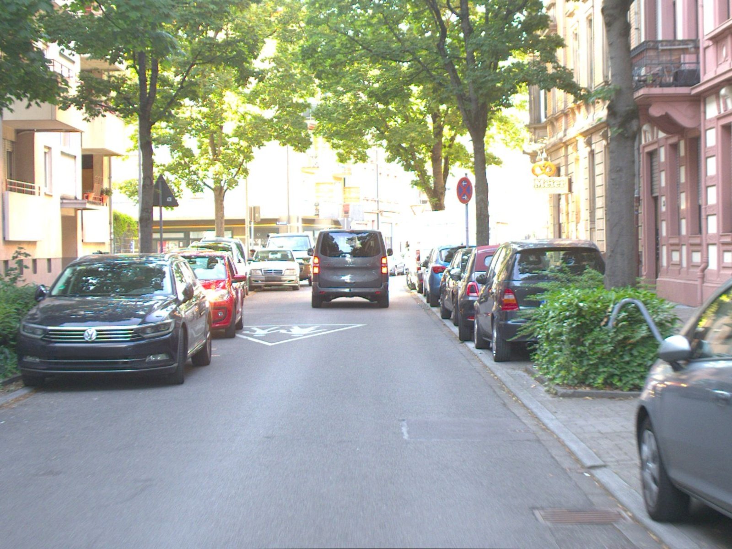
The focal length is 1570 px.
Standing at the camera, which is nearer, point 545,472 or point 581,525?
point 581,525

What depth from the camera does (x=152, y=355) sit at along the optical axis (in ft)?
55.9

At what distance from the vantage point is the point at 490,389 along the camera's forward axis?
17.4 m

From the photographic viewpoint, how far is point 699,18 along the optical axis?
101 feet

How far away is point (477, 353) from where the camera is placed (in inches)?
908

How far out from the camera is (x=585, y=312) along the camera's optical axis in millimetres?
16038

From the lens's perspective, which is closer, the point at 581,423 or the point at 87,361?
the point at 581,423

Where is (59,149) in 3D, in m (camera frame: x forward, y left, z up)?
(42.19, 8.24, 3.33)

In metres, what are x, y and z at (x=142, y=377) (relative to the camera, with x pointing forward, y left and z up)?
(16.95, 2.42, -1.10)

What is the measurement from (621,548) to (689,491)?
0.55m

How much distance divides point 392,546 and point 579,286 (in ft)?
34.3

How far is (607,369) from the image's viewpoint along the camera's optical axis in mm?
15647

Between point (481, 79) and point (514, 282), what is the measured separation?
62.2ft

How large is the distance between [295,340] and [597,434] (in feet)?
42.9

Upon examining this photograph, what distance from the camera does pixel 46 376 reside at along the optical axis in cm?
1729

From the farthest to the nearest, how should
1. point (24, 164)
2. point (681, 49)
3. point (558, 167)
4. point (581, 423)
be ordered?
point (558, 167) > point (24, 164) > point (681, 49) > point (581, 423)

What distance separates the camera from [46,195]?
40673 mm

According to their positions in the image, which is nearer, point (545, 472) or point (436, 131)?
point (545, 472)

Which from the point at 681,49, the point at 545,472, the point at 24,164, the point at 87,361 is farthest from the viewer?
the point at 24,164

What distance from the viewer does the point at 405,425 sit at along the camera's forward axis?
13890mm

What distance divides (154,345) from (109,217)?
32.2 m

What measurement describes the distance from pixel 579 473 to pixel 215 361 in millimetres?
9816

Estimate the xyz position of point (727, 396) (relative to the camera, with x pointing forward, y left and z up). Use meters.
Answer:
(7.27, -1.68, -0.56)
